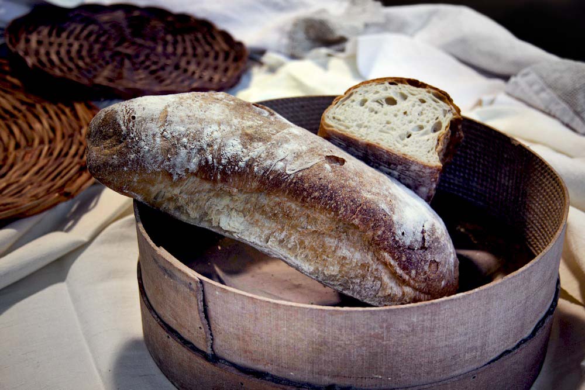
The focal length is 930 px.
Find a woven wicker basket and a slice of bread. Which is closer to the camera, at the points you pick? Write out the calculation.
Woven wicker basket: at (127, 50), depth ≈ 114.2 cm
Slice of bread: at (397, 128), depth ≈ 78.4 cm
Depths: 78.4 < 114.2
Closer: slice of bread
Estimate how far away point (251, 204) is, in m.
0.717
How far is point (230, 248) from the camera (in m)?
0.830
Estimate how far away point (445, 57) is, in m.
1.199
